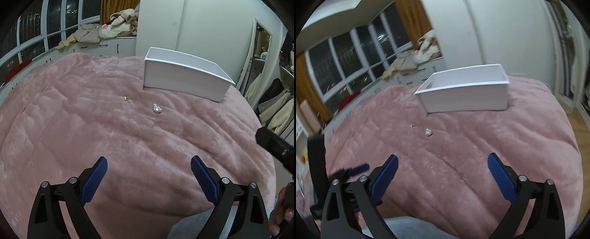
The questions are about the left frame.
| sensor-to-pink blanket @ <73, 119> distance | 0.23 m |
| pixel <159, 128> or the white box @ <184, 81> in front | pixel <159, 128> |
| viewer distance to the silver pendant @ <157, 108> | 0.28 m |
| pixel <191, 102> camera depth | 0.31 m |
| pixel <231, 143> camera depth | 0.22 m |
